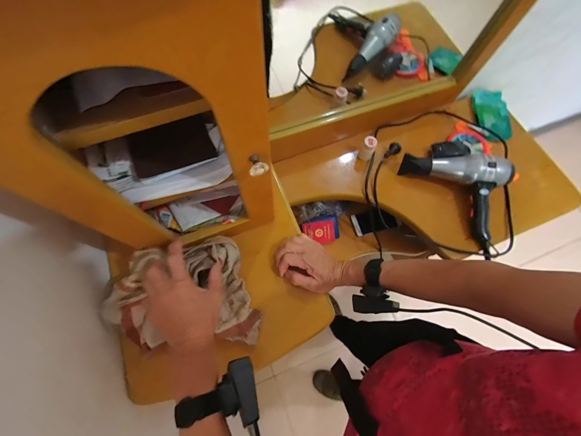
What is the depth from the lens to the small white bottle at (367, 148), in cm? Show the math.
Edge pixels: (373, 136), (362, 161)
Actual span parallel to the image plane ~ 7.3 cm
Span in the image = sqrt((373 - 362)**2 + (161 - 136)**2) = 27 px
Focal length ~ 260 px
Depth = focal length * actual span / span in the image = 260 * 7.3 / 27 = 70.3 cm
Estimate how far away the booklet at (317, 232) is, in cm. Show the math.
Edge pixels: (300, 229), (338, 229)
Actual span parallel to the image plane ~ 10.9 cm
Span in the image = 338 - 300 = 38 px
Depth = focal length * actual span / span in the image = 260 * 10.9 / 38 = 74.6 cm
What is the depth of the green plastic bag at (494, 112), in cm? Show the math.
Edge pixels: (479, 89), (497, 140)
Actual span parallel to the image plane ~ 15.9 cm
Span in the image = sqrt((497 - 479)**2 + (140 - 89)**2) = 54 px
Depth = focal length * actual span / span in the image = 260 * 15.9 / 54 = 76.6 cm
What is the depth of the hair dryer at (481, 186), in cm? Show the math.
Edge pixels: (397, 173), (516, 173)
Actual span parallel to the image plane ~ 29.2 cm
Span in the image = 516 - 397 = 119 px
Depth = focal length * actual span / span in the image = 260 * 29.2 / 119 = 63.8 cm
